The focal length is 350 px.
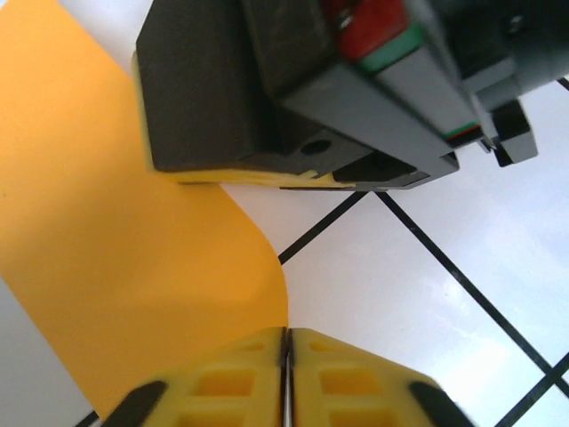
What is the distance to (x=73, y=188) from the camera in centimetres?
14.6

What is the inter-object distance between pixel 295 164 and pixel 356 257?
3.29 inches

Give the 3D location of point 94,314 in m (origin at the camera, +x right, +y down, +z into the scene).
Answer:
(-0.074, 0.039, 0.137)

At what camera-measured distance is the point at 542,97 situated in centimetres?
15.8

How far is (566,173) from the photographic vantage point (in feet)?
0.490

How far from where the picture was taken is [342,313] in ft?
0.459

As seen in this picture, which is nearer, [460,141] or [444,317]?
[460,141]

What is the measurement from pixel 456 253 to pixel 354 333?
0.053 meters

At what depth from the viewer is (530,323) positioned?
0.136m

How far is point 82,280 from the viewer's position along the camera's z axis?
13.9cm

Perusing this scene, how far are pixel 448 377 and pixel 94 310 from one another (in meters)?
0.140

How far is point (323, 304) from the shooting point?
141mm

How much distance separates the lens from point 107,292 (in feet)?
0.456

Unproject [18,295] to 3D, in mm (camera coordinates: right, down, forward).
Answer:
(-106, 32, 139)

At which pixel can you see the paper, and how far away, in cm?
[116, 249], 14.2 cm

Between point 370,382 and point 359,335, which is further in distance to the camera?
point 359,335

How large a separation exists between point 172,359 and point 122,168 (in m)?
0.081

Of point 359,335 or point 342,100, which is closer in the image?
point 342,100
